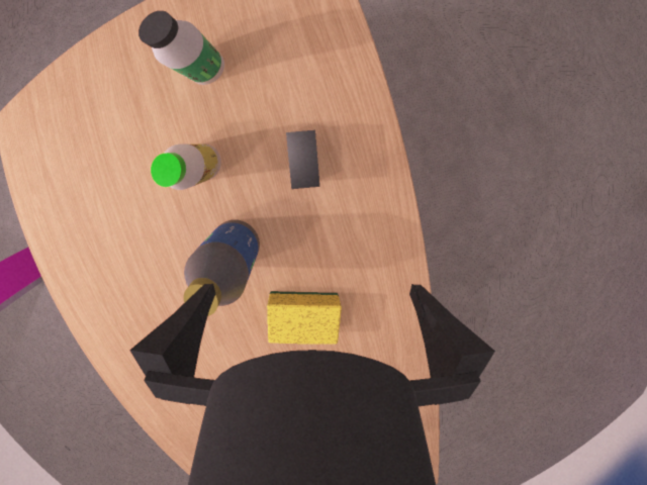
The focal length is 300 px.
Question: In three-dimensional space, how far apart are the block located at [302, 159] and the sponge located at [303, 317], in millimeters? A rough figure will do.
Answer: 189 millimeters

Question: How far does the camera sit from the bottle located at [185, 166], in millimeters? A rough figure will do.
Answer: 239 millimeters

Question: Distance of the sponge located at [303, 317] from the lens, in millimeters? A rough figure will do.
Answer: 361 millimeters

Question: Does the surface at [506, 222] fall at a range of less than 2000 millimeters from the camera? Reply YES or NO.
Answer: YES

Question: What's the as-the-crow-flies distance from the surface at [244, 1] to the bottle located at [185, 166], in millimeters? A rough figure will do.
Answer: 228 millimeters

